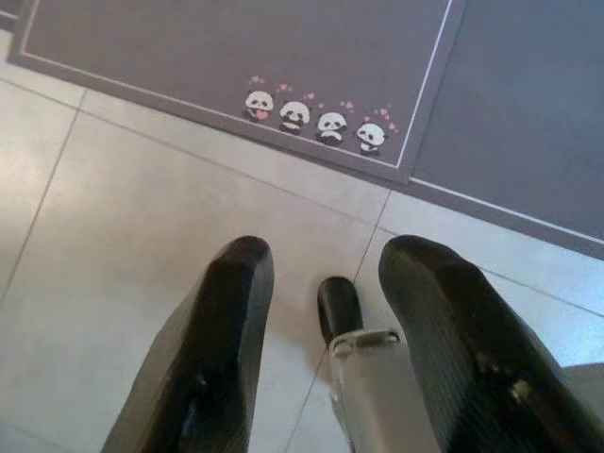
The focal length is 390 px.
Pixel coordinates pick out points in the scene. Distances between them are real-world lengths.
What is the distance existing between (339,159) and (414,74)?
190mm

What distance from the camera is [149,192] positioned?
67.2cm

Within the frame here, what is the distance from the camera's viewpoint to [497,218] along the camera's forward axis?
0.637m

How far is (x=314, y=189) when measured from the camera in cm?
65.1

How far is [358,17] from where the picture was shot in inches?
25.53

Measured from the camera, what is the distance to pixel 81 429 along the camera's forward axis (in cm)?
66.9

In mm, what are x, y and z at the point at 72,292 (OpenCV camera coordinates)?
(-413, 115, 679)

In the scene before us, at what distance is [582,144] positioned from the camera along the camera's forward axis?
0.636 metres

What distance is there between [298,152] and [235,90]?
0.154 m

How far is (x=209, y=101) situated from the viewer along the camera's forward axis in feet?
2.172

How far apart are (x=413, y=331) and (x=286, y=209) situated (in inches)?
22.64

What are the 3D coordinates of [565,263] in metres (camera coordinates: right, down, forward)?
(0.432, 0.061, 0.633)

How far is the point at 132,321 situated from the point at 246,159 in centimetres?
34.6

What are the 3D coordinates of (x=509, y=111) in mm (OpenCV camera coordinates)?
(342, -193, 639)

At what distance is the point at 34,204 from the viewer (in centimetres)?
68.6

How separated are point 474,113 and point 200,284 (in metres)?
0.672

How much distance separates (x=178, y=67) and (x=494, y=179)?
57.2cm

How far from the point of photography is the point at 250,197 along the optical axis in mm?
659
